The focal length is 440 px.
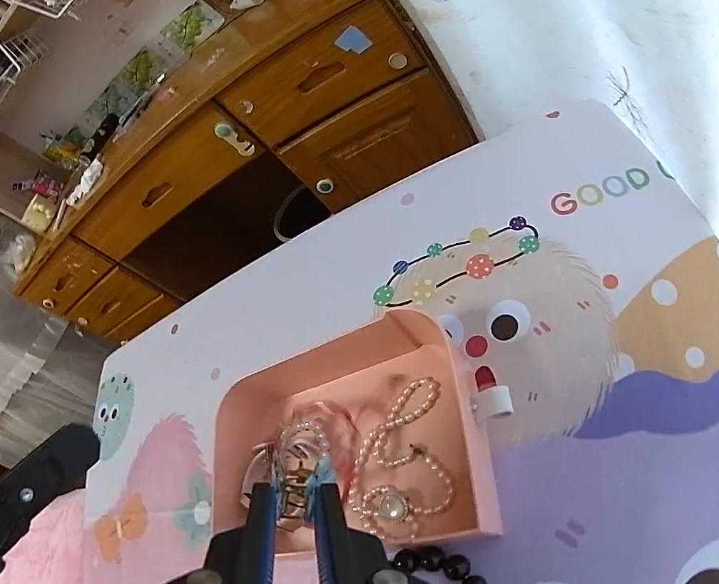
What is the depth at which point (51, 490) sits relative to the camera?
114 millimetres

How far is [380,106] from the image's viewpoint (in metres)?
0.744

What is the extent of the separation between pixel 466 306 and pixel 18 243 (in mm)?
1182

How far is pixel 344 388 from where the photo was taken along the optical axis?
29.9 cm

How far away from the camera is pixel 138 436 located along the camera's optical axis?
405mm

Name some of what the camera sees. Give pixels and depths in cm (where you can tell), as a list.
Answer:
- round pendant (390, 505): 23.2 cm
- pearl necklace (397, 441)
- clear beaded bangle (302, 437)

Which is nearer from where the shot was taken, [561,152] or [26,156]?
[561,152]

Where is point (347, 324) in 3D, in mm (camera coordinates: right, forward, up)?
(-9, 333, -24)

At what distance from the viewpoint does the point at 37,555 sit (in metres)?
0.620

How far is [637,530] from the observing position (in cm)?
16.3

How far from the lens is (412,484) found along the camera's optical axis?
9.32 inches

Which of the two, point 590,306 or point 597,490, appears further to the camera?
point 590,306

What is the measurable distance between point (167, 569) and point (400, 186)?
1.299ft

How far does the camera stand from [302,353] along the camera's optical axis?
275 millimetres

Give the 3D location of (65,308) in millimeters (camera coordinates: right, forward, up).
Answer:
(-825, 1042, -11)

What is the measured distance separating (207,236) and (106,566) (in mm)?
1078

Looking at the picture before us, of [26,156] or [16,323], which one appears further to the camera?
[26,156]

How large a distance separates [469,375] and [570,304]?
0.079 m
